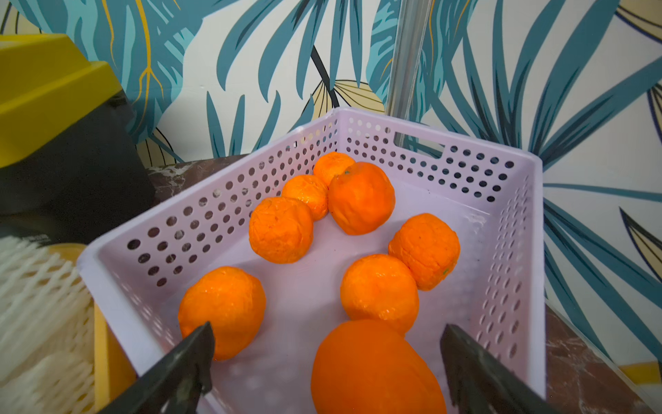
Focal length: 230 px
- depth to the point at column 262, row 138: 45.3 cm.
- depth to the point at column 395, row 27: 40.9 cm.
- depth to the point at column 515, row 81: 26.6 cm.
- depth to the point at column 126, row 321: 12.2 cm.
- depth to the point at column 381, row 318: 16.8 cm.
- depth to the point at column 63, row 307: 13.7 cm.
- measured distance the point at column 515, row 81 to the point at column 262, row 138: 38.8 cm.
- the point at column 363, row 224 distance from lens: 24.0 cm.
